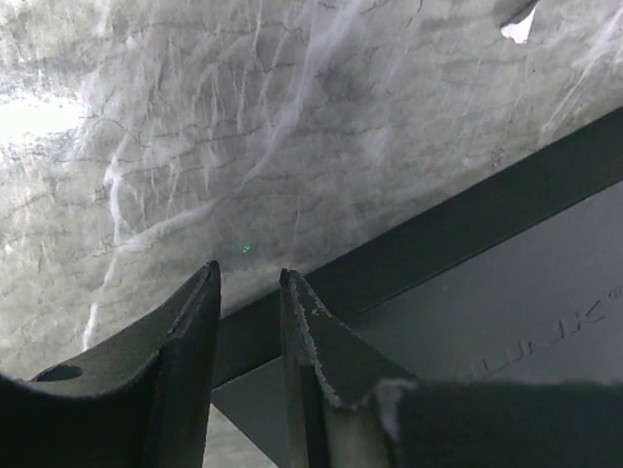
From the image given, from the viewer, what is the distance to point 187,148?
13.1 centimetres

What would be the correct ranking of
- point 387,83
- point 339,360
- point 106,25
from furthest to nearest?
point 387,83
point 106,25
point 339,360

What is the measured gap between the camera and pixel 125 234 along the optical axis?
14.0 centimetres

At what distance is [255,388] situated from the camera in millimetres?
156

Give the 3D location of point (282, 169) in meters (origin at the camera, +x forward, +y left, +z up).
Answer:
(0.142, 0.008, 0.018)

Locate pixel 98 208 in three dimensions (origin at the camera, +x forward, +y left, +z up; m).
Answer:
(0.134, 0.056, 0.007)

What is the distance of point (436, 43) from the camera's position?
0.435 ft

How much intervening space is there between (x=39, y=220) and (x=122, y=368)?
7.4cm

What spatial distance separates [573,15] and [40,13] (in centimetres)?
13.1

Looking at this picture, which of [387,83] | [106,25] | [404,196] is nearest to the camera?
[106,25]

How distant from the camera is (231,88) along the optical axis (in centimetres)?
12.5

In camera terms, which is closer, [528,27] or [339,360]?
[339,360]

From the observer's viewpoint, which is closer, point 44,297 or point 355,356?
point 355,356

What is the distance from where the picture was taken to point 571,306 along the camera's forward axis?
166 mm

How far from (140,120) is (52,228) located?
39 mm

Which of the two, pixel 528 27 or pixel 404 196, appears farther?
pixel 404 196

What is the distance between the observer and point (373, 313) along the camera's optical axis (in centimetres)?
14.9

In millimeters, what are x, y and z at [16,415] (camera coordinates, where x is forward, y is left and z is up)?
(40, 23, -14)

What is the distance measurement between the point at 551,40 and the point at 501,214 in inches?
1.89

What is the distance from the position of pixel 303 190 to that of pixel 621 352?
0.12 meters

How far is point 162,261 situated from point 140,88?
52 millimetres

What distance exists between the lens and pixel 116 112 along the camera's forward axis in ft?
0.40

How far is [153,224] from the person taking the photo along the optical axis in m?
0.14
